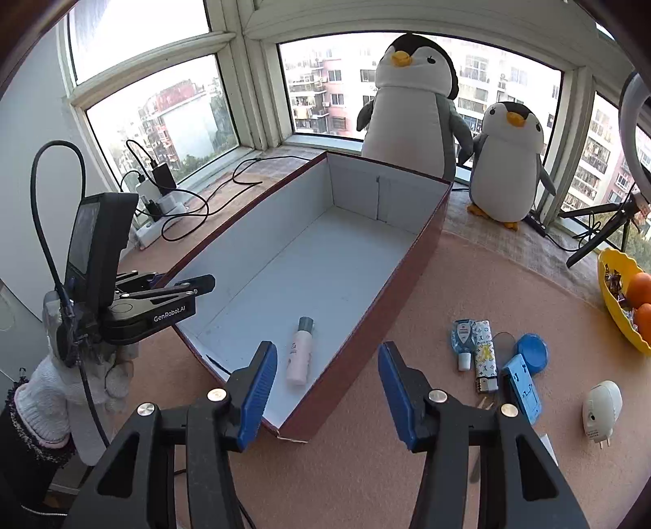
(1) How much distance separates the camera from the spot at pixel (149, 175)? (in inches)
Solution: 16.6 inches
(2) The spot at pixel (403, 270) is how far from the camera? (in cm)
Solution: 20.0 centimetres
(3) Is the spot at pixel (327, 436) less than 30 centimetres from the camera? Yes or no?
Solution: Yes
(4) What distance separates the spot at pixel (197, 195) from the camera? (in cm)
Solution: 49.6 centimetres
